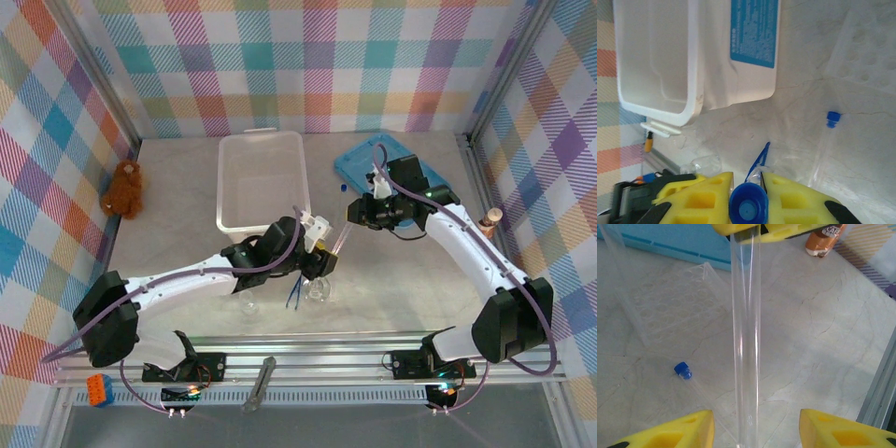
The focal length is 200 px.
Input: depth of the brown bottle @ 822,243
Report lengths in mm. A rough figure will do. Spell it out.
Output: four hundred thirteen millimetres
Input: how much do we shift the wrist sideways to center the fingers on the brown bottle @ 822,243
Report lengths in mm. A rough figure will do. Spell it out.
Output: one hundred forty-two millimetres right
